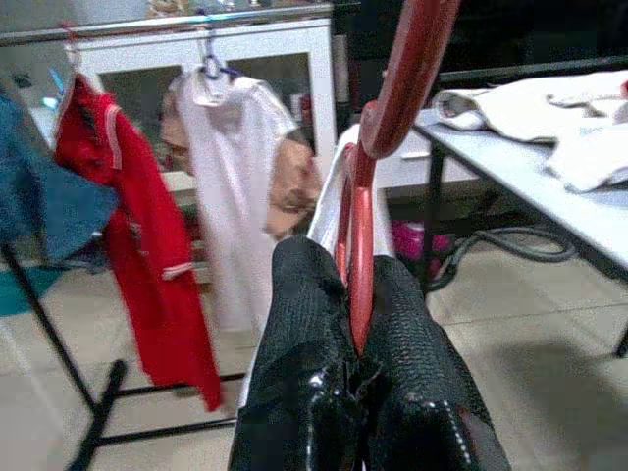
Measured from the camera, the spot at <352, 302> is 7 cm away.
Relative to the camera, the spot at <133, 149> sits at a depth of 59 cm.
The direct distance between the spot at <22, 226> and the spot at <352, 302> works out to 79 cm.
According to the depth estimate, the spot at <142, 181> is 60 cm from the camera.
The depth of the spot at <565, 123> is 49 cm.
